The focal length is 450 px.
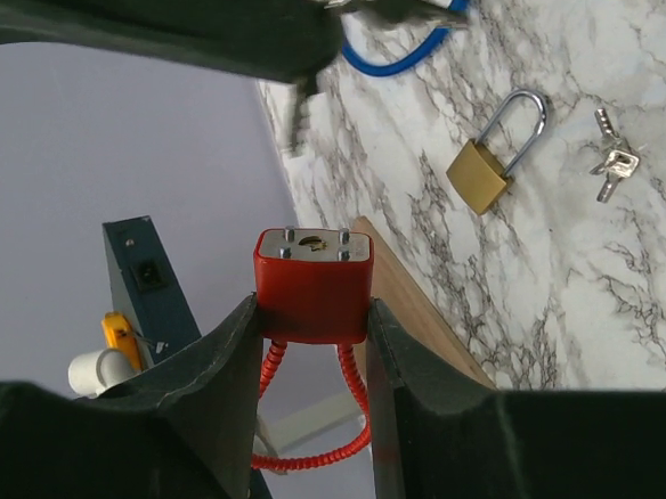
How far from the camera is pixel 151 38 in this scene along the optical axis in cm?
8.9

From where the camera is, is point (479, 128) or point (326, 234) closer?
point (326, 234)

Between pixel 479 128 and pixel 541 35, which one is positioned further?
pixel 479 128

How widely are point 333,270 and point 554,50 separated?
31.3 cm

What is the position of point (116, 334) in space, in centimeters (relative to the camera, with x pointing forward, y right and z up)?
(39.8, -19.3, -7.6)

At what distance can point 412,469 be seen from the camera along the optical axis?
0.198 feet

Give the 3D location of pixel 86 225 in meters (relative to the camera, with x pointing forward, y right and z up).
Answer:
(0.630, -0.349, 0.035)

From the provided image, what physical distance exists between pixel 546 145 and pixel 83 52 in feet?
2.143

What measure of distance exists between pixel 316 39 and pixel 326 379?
73.4cm

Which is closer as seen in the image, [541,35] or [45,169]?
[541,35]

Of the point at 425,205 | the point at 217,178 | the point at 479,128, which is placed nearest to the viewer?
the point at 479,128

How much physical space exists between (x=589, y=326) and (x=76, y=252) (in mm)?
626

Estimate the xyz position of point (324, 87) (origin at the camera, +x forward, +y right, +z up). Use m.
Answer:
(0.601, -0.012, 0.218)

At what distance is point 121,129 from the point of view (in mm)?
671

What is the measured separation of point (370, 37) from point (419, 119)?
0.386 feet

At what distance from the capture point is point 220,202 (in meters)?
0.732

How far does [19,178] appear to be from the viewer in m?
0.598

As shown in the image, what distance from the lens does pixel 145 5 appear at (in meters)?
0.087

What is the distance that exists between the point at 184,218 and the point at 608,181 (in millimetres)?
574

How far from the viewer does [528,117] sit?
0.367 m

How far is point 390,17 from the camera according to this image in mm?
99

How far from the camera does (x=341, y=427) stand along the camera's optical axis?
77.3 centimetres

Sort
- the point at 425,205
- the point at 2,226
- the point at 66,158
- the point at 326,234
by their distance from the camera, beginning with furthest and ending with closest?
the point at 66,158, the point at 2,226, the point at 425,205, the point at 326,234
